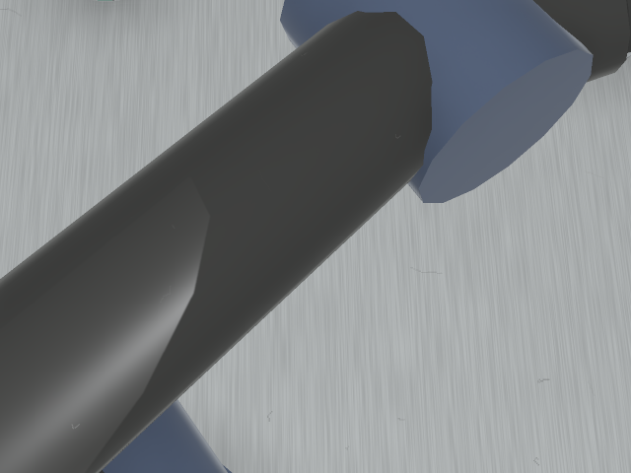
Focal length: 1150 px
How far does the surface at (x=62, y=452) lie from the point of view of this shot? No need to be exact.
336 millimeters
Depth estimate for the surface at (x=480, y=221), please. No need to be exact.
679 millimeters
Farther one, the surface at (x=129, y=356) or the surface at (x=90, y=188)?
the surface at (x=90, y=188)
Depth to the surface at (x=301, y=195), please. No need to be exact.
388 millimeters
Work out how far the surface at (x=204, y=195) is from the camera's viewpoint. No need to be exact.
375 millimeters
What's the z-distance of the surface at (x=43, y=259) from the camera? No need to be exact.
360 millimeters
